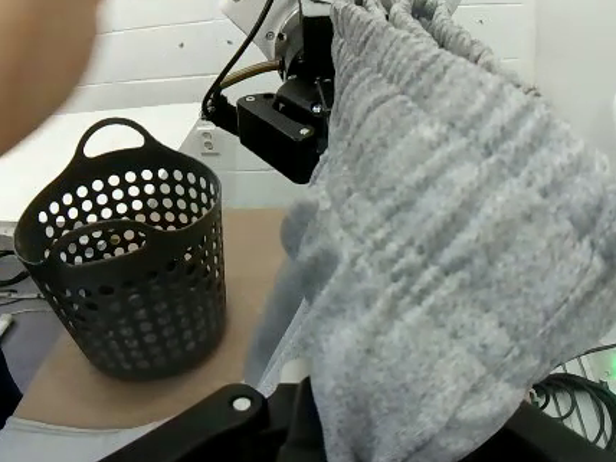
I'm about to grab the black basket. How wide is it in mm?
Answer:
278 mm
